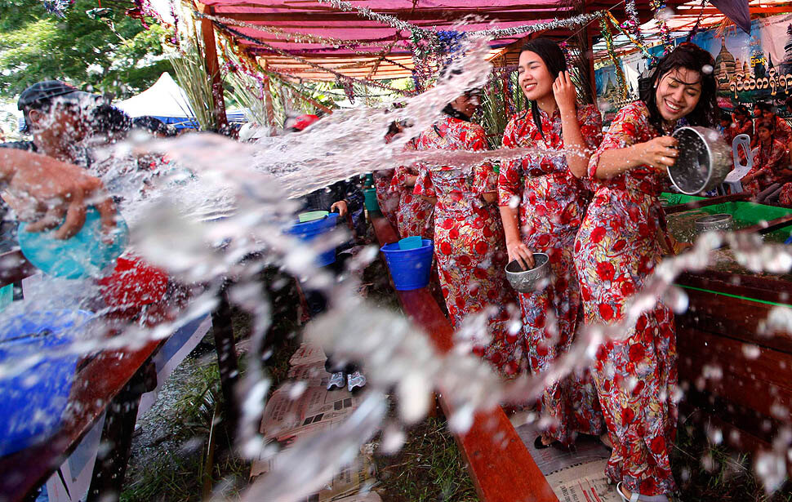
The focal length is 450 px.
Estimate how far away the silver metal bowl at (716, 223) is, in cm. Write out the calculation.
Edge pixels: (694, 224), (733, 221)
Real size ≈ 19.3 cm
Size in the image = √((733 - 694)² + (224 - 221)²) = 39 px
Distance from the camera = focal length · real size / size in the image = 450 · 19.3 / 39 = 222.7 cm
